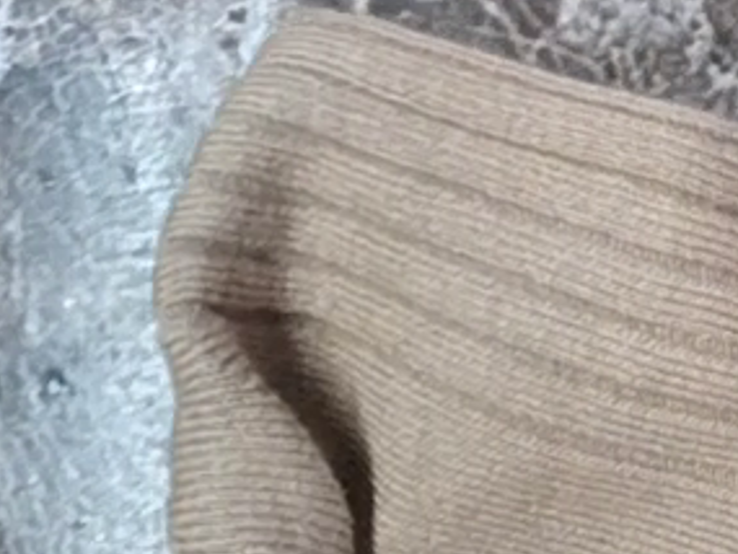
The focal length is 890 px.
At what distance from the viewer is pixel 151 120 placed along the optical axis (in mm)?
106

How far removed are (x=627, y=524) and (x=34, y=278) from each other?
7.5 centimetres

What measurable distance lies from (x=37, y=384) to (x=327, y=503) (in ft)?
0.139

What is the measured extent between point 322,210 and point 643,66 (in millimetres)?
41

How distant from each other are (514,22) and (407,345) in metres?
0.041

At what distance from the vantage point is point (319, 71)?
95 millimetres

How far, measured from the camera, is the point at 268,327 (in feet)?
0.294

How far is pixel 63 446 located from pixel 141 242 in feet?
0.087

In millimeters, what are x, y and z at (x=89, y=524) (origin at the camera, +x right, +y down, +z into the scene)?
(-33, 29, 98)

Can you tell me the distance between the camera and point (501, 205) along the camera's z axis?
88 millimetres

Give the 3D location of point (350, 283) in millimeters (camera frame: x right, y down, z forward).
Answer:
(-2, 1, 90)

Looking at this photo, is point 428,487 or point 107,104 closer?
point 428,487

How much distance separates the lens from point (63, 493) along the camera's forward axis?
99 millimetres

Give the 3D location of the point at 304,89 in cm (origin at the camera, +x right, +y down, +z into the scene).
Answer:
(-0.7, -2.0, 9.4)

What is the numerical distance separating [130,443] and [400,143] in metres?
0.046

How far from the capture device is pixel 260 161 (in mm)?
92

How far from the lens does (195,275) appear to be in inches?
3.54

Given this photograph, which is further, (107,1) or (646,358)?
(107,1)

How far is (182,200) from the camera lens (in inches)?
3.66

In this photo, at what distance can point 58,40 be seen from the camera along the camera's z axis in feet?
0.361

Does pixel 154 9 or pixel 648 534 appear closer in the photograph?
pixel 648 534
